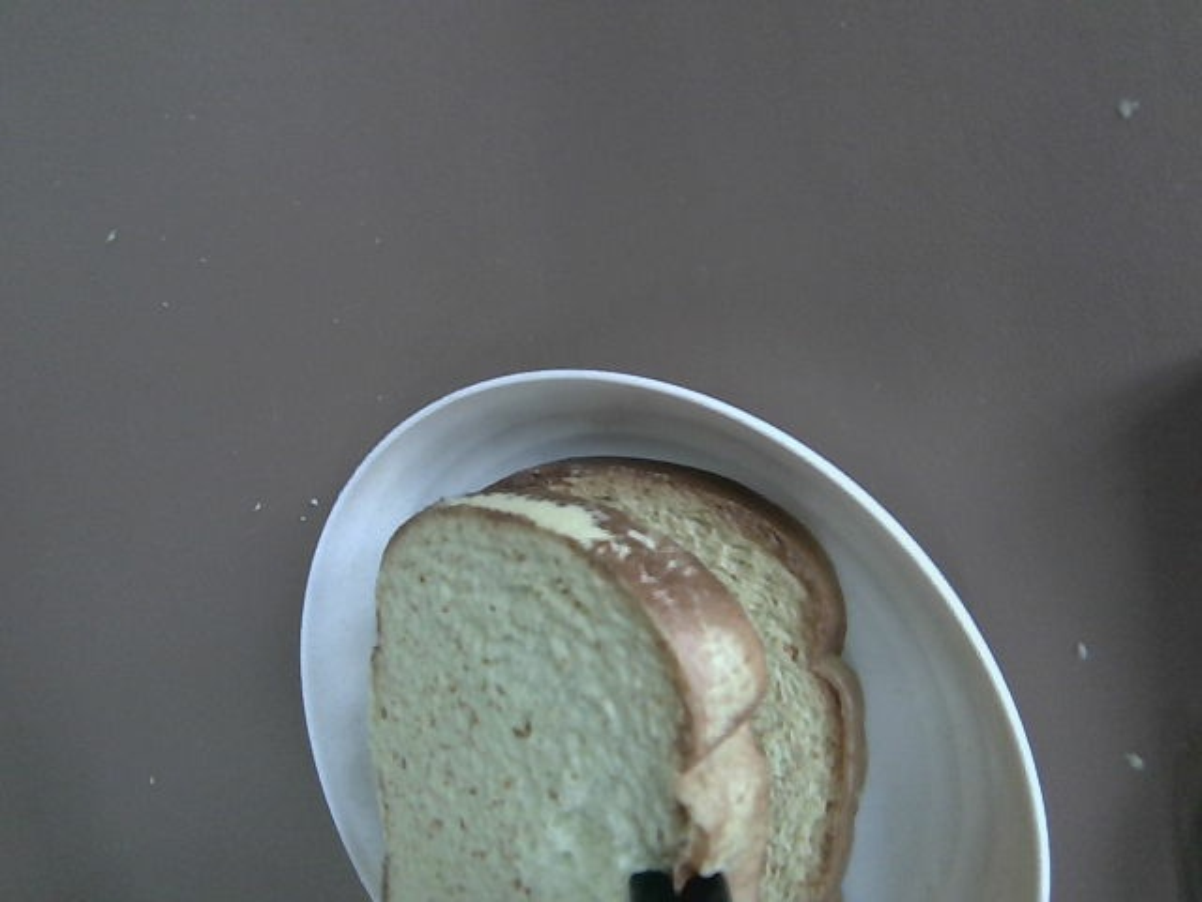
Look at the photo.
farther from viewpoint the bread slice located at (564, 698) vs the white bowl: The white bowl.
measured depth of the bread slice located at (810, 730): 19 centimetres.
